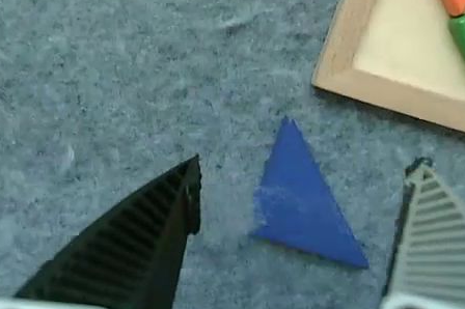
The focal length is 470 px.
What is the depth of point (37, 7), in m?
0.171
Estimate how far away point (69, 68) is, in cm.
17.4
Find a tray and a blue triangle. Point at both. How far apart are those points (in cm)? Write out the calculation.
Tray: pixel (352, 51), depth ≈ 15.9 cm
Blue triangle: pixel (304, 211), depth ≈ 16.9 cm
Difference in the image plane ≈ 5.8 cm
Depth difference = 16.9 - 15.9 = 1.0 cm
Total distance = √(difference in the image plane² + depth difference²) = √(5.8² + 1.0²) = 5.9 cm
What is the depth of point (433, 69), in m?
0.164
